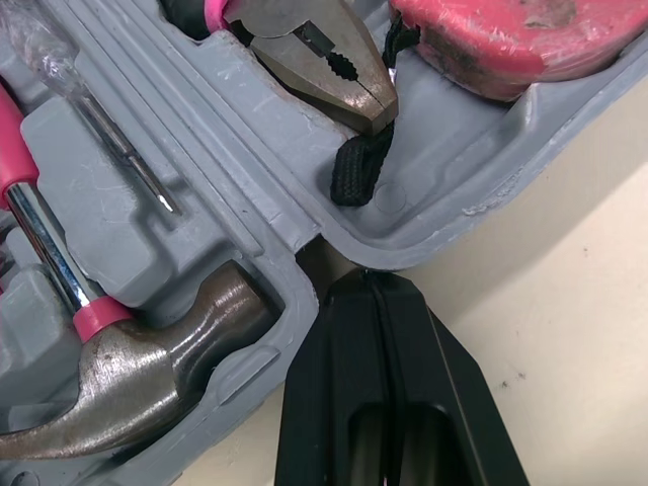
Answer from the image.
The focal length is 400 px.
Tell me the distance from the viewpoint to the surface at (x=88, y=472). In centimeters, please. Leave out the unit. 9
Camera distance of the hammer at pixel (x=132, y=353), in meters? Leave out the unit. 0.09
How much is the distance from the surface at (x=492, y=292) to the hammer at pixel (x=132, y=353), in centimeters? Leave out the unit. 9
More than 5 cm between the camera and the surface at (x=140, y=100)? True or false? true
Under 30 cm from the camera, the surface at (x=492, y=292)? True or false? true
